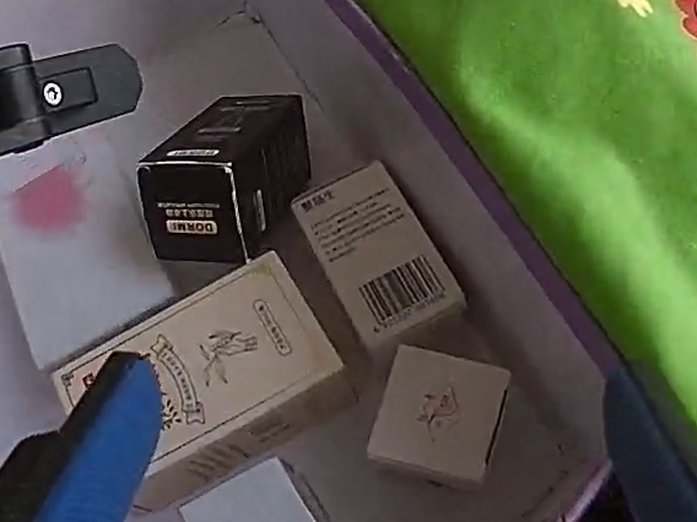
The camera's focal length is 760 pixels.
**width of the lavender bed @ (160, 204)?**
This photo doesn't show any lavender bed.

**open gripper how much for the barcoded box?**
4.0 cm

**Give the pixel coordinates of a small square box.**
(441, 418)

